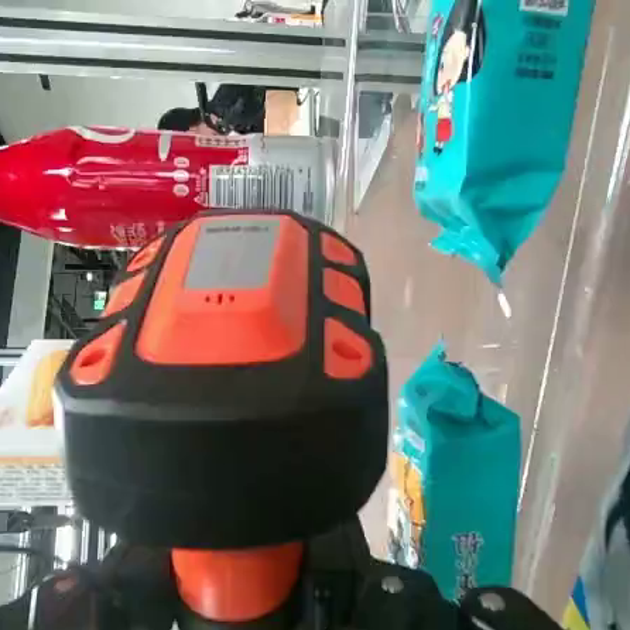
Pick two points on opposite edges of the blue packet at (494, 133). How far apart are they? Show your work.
Actual size ≈ 4.7 cm
Opposite edges: (420, 120), (566, 147)
Apparent size = √((566 - 420)² + (147 - 120)²) = 148 px
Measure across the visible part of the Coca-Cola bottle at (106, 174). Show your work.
Actual size ≈ 4.9 cm
Opposite edges: (106, 127), (106, 246)
Apparent size = 246 - 127 = 119 px
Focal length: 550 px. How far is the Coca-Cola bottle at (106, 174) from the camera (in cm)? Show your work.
Distance from the camera = focal length × actual size / apparent size = 550 × 4.9 / 119 = 22.6 cm
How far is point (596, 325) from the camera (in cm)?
18.6
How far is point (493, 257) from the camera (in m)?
0.17
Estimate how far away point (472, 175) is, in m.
0.16
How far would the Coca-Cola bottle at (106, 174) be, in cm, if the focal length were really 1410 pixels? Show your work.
Distance from the camera = focal length × actual size / apparent size = 1410 × 4.9 / 119 = 58.1 cm
